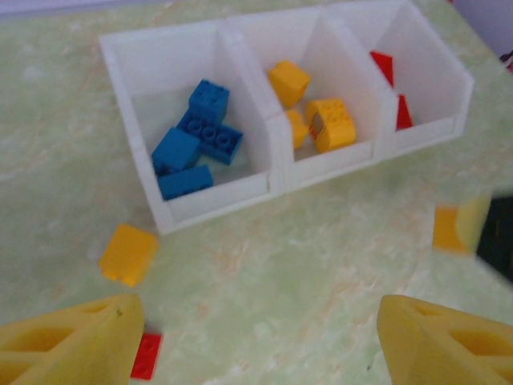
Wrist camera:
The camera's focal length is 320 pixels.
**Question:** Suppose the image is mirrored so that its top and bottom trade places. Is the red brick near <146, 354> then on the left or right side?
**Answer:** Left

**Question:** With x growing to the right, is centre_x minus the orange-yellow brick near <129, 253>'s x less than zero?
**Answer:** No

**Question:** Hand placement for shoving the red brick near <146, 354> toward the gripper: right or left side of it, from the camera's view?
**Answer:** Left

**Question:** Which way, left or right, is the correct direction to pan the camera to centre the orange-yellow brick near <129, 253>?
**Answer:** Left

